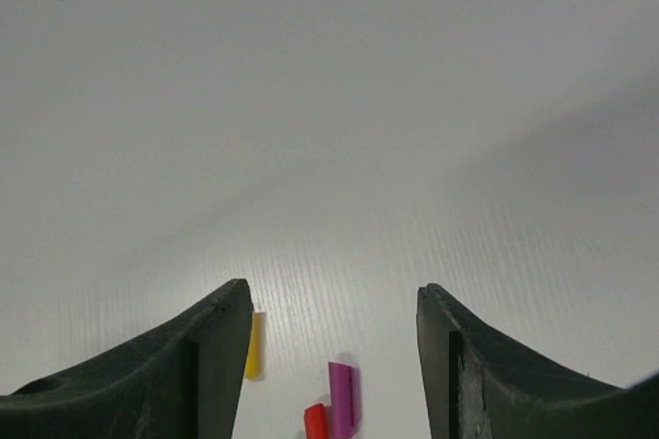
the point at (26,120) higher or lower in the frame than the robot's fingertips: higher
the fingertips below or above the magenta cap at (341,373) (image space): above
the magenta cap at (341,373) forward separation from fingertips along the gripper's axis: 4 cm
